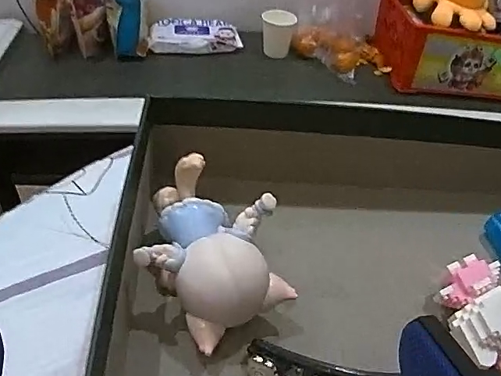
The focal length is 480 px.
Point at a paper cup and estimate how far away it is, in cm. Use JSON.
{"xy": [279, 31], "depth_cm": 96.9}
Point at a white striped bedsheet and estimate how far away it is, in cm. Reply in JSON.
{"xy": [22, 293], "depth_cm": 22.2}
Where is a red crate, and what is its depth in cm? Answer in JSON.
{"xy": [455, 51], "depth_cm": 86.1}
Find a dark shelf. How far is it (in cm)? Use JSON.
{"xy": [209, 74], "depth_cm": 94.7}
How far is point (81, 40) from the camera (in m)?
0.972
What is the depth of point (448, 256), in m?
0.240
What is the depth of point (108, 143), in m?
0.855
